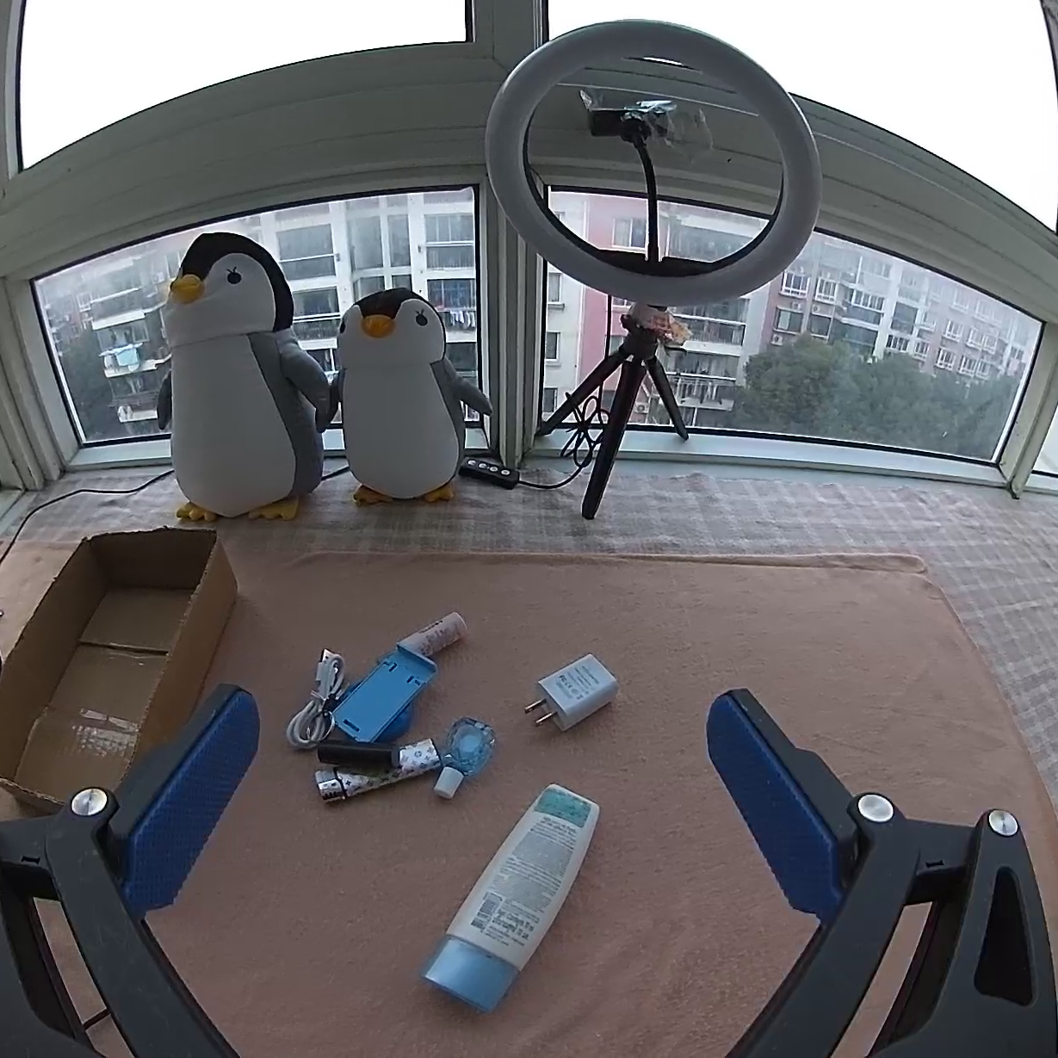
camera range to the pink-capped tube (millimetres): 392
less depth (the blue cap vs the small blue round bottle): blue cap
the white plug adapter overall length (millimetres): 54
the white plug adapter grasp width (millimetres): 38
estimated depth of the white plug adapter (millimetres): 344
